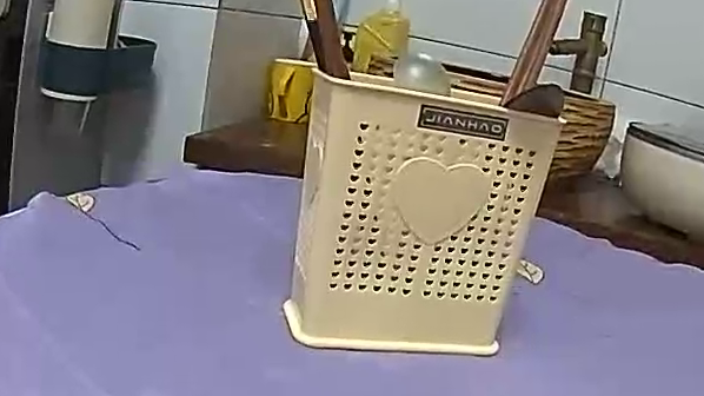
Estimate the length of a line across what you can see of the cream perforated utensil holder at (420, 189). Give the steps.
Physical size ≈ 13.5 cm
Edges: (301, 206), (525, 235)
Apparent size = √((525 − 301)² + (235 − 206)²) = 226 px
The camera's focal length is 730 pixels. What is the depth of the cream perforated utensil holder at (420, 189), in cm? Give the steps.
Depth = focal length × physical size / apparent size = 730 × 13.5 / 226 = 43.6 cm
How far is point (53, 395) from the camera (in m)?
0.32
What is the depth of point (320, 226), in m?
0.40
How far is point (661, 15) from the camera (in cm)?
120.2
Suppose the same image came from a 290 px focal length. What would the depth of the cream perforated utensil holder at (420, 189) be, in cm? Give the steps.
Depth = focal length × physical size / apparent size = 290 × 13.5 / 226 = 17.3 cm
